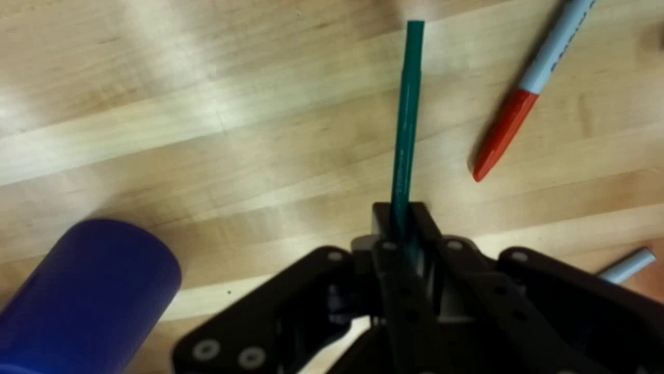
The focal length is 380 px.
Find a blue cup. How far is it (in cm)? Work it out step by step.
Position in the image: (94, 296)
Edge pixels: (35, 270), (136, 352)
Apparent size = sqrt((136 - 35)^2 + (352 - 270)^2) = 130 px
Real size ≈ 7.1 cm
Depth = focal length * real size / apparent size = 380 * 7.1 / 130 = 20.8 cm
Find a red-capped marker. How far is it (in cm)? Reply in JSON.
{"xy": [506, 134], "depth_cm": 18.9}
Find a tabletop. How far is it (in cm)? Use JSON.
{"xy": [234, 119], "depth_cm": 20.3}
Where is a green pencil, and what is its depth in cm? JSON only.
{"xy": [407, 119], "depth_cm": 15.0}
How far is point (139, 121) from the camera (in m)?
0.206
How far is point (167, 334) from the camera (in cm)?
29.5
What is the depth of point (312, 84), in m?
0.193
